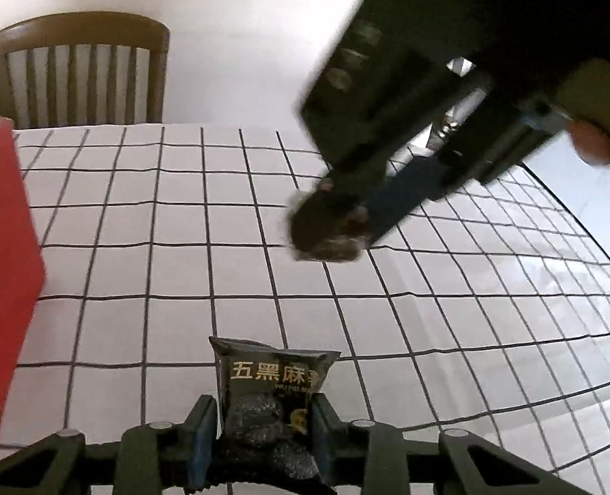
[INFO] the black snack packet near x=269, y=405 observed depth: 14 cm.
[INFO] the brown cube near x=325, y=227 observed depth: 16 cm.
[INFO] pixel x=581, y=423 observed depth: 22 cm.
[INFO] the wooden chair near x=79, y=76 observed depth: 82 cm.
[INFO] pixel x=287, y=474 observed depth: 12 cm.
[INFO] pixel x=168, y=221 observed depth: 28 cm.
